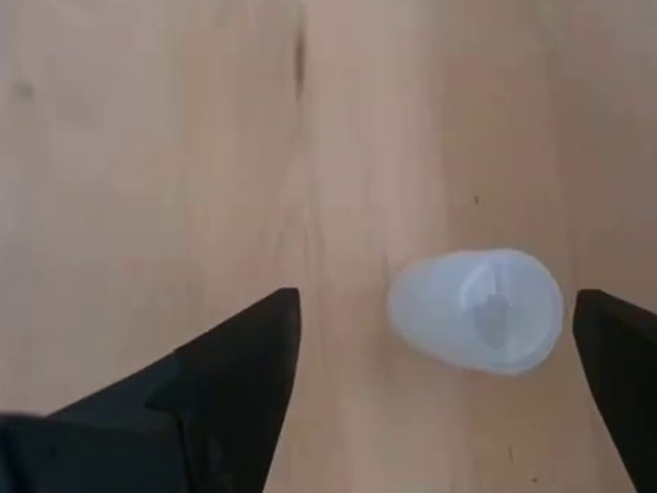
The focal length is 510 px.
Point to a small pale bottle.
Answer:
(477, 308)

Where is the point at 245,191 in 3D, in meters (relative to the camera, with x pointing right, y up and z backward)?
(-0.027, 0.018, -0.176)

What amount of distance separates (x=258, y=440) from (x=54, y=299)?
100 millimetres

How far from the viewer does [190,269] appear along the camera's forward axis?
17.1 centimetres

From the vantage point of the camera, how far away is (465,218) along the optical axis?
187 millimetres

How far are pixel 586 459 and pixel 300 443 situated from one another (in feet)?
0.355

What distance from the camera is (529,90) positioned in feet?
0.644

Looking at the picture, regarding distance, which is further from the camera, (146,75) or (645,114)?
(645,114)

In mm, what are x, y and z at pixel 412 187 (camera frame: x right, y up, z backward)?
(31, 22, -185)

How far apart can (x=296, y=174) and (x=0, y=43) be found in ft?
0.325

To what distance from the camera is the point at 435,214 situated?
0.609 ft

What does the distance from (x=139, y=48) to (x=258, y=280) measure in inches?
3.39

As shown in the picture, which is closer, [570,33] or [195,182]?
[195,182]

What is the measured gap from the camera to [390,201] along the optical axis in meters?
0.184

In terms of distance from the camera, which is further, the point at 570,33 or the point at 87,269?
the point at 570,33

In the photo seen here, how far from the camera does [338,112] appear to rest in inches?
7.23

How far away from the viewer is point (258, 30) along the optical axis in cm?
18.2

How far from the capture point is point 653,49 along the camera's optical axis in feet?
0.681
